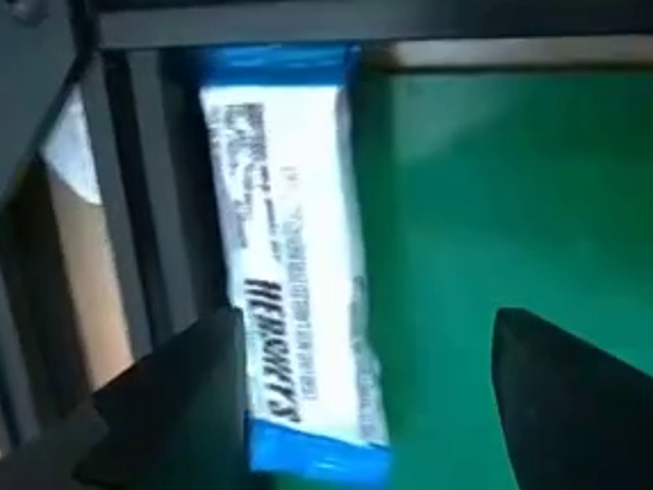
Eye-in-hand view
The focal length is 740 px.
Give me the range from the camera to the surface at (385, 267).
~134 mm
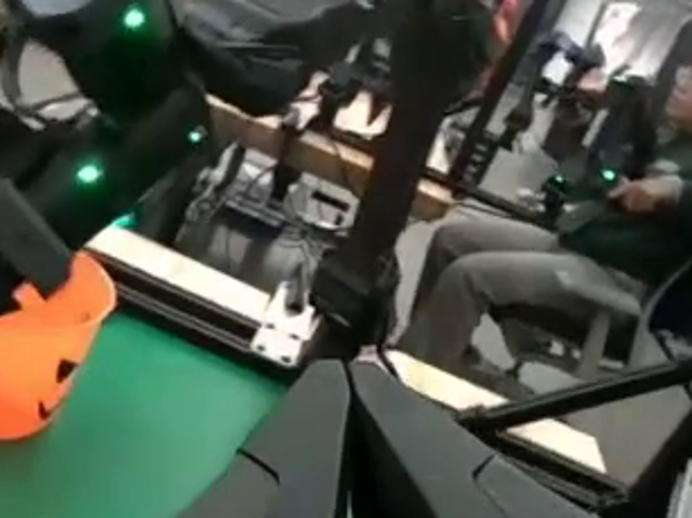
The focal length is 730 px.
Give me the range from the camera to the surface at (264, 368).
~763 mm
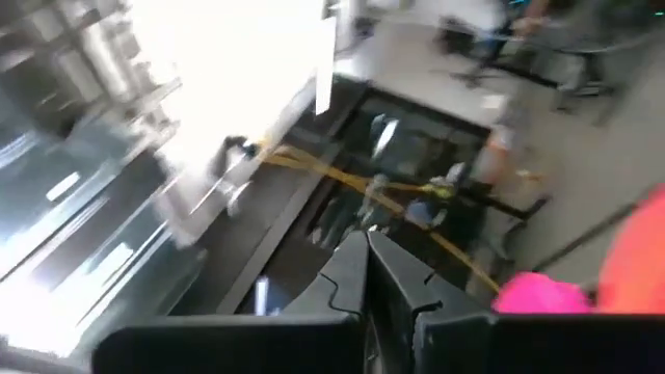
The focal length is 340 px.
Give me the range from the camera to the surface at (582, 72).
~3039 mm
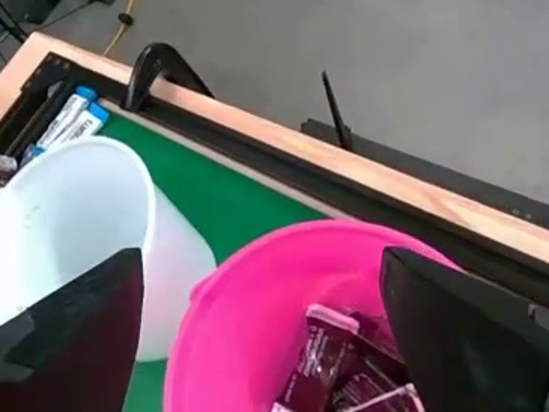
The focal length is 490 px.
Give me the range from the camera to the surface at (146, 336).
~308 mm
